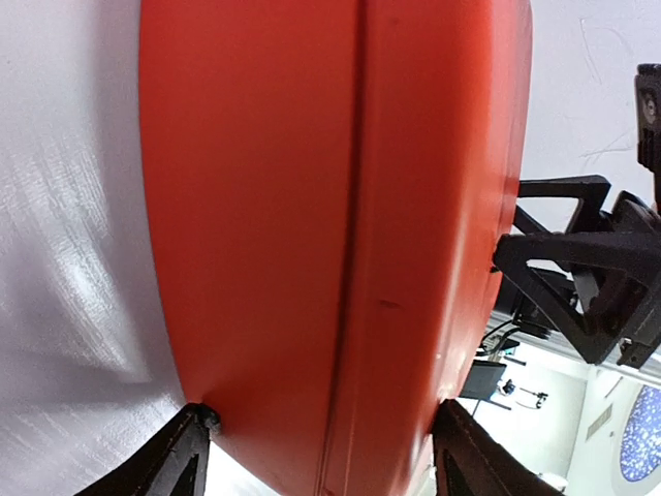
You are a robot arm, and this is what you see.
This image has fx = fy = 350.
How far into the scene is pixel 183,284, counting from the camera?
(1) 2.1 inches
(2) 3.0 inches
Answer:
(2) 3.0 inches
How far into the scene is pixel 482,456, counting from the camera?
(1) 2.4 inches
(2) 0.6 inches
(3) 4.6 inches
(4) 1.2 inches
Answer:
(1) 2.4 inches
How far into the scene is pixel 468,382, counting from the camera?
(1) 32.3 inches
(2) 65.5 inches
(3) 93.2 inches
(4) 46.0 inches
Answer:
(2) 65.5 inches
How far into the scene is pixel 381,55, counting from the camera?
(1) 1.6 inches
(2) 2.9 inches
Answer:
(1) 1.6 inches
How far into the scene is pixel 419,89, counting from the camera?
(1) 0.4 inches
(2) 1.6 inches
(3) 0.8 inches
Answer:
(2) 1.6 inches
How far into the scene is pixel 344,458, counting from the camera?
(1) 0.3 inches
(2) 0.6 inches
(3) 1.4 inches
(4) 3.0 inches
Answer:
(4) 3.0 inches
